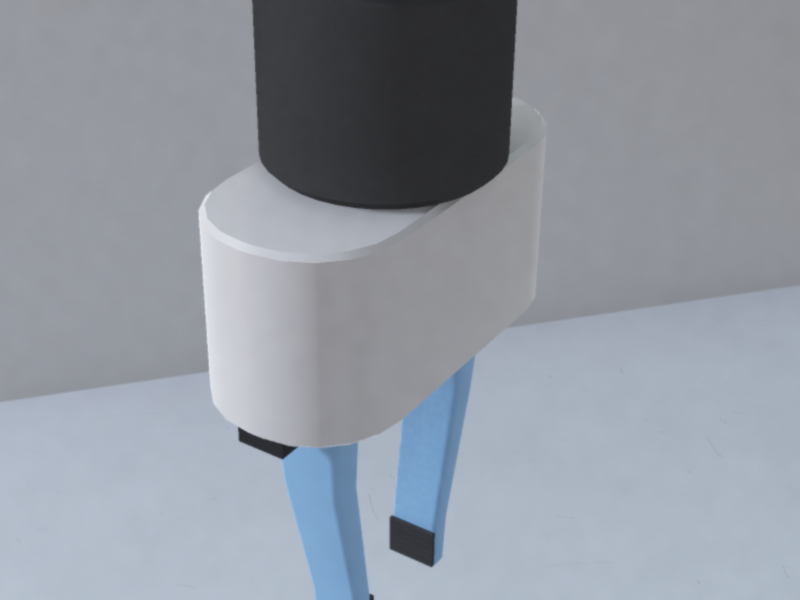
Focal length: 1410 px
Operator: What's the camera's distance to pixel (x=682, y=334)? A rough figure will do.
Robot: approx. 1019 mm
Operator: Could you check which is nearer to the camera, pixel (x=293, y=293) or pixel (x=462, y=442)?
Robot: pixel (x=293, y=293)
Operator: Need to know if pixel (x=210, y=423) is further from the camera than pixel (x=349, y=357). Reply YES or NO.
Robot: YES
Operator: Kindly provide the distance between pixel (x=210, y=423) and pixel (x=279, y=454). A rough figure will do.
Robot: approx. 540 mm
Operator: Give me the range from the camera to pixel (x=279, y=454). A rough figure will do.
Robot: approx. 388 mm
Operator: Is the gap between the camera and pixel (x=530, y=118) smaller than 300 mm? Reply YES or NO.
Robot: NO
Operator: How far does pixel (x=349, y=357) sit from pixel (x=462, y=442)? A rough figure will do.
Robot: approx. 538 mm
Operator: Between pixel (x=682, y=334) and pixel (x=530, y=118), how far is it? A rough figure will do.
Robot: approx. 618 mm
